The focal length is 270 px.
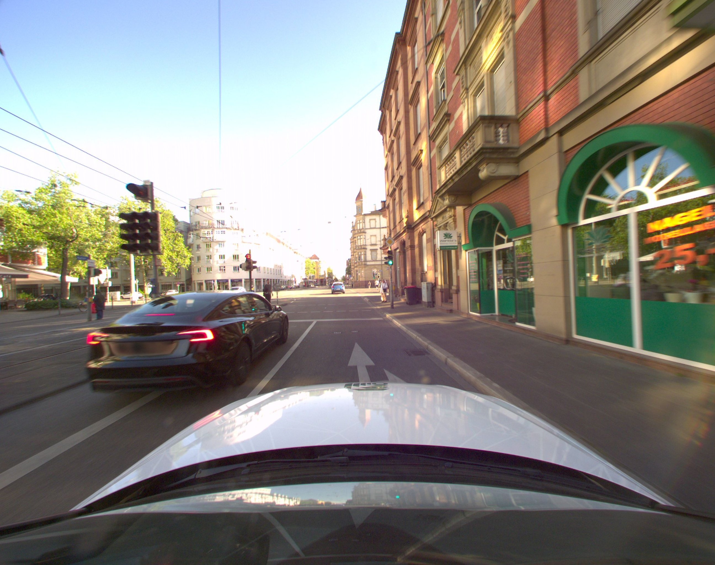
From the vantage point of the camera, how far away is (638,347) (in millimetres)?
4226

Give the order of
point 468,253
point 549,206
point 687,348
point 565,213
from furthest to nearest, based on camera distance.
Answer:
point 468,253 > point 549,206 > point 565,213 > point 687,348

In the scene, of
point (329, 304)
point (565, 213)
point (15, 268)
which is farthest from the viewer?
point (15, 268)

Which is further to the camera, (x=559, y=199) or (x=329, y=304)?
(x=329, y=304)

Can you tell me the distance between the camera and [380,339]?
7204 millimetres

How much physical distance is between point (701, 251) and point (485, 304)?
5.67 meters

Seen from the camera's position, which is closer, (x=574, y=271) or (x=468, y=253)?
(x=574, y=271)

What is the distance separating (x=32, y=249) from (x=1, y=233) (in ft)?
9.32

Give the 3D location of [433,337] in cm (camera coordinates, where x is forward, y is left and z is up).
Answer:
(686, -182, -143)

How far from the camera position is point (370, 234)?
65094mm

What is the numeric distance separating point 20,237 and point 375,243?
176 feet

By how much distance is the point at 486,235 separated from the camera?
350 inches

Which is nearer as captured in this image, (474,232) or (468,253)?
(474,232)

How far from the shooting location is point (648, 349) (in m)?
4.07

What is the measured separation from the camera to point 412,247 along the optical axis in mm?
16831

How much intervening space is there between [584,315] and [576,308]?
20 centimetres

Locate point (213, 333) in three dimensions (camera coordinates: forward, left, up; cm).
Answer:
(354, 197, -69)

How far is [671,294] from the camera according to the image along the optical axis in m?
4.02

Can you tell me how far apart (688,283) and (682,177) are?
5.15 ft

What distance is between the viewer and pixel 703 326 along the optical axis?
11.3 feet

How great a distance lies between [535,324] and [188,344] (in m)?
6.87

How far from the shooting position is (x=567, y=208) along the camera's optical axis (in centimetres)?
517

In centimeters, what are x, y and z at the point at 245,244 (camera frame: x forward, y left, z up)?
(6634, 2897, 886)
